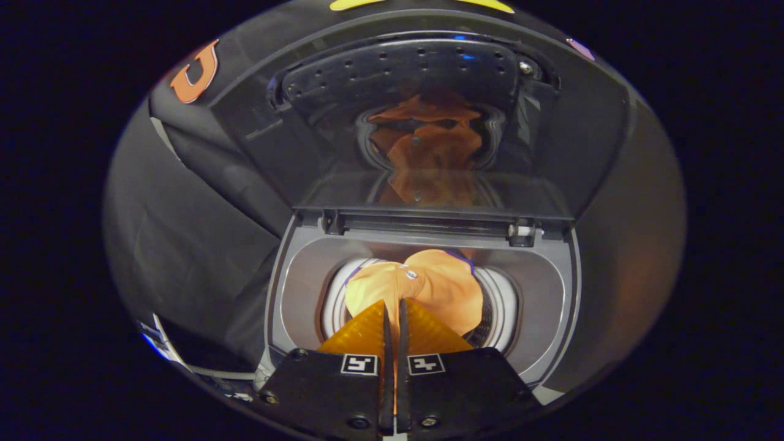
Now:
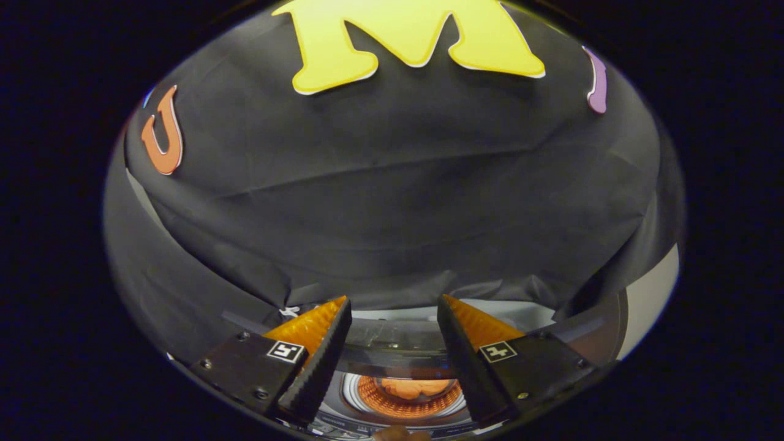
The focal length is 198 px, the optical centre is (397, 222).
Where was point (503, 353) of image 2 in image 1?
on the gripper
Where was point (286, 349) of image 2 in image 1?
on the gripper
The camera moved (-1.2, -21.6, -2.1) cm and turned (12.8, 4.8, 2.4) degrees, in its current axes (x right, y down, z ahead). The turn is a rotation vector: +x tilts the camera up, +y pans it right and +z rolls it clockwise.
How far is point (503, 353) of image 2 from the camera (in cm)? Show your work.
Same point in image 1: it moves with the camera, so can't triangulate
Estimated depth ≈ 5.9 cm
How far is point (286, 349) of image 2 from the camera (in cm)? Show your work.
Same point in image 1: it moves with the camera, so can't triangulate
Estimated depth ≈ 6.1 cm
